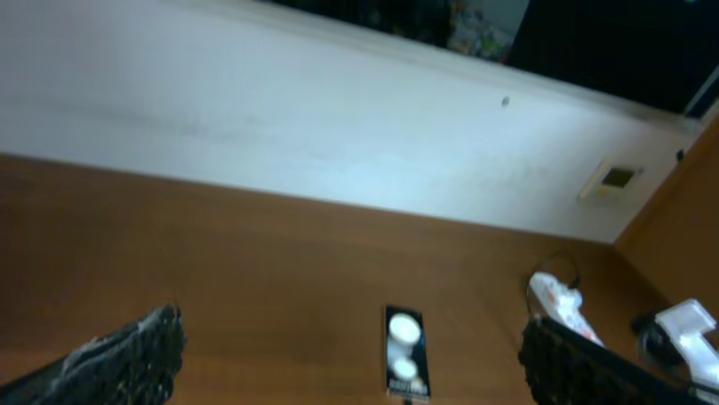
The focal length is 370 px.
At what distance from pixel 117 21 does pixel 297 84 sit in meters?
0.32

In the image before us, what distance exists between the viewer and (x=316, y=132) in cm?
78.5

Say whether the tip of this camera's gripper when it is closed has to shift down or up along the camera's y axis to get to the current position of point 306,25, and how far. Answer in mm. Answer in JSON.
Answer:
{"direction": "up", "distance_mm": 360}

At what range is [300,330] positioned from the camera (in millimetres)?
583

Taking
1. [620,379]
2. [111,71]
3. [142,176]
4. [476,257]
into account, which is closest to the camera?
[620,379]

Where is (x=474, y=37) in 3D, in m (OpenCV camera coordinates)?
(0.235, -0.341, 0.747)

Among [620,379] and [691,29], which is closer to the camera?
[620,379]

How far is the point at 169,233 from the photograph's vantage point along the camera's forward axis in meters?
0.67

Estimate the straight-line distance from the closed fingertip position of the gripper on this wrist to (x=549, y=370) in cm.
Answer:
4.8

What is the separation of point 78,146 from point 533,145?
1.00 m

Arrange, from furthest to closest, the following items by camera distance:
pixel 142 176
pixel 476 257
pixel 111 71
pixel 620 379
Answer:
pixel 476 257 → pixel 142 176 → pixel 111 71 → pixel 620 379

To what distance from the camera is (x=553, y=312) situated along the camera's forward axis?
76.2 cm

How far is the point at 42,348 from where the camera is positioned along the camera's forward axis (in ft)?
1.51

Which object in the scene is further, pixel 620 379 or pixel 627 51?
pixel 627 51

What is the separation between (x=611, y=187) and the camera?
98.0 centimetres

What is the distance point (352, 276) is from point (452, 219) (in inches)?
15.28

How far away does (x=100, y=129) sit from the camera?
722 mm

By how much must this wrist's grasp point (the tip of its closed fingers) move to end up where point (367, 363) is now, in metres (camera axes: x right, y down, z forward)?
(0.012, 0.216, 0.472)

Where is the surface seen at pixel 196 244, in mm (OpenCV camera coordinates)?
(-302, 76, 668)

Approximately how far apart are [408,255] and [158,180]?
56.5cm

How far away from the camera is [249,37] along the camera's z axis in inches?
26.13

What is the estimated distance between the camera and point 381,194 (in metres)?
0.90

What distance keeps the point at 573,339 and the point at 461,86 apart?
0.76 metres

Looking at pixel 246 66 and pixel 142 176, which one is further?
pixel 142 176

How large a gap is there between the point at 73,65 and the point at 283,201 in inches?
18.18

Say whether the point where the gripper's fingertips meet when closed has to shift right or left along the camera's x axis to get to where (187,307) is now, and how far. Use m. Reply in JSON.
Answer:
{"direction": "left", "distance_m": 0.267}

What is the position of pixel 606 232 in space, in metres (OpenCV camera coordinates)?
(0.747, 0.088, 1.100)
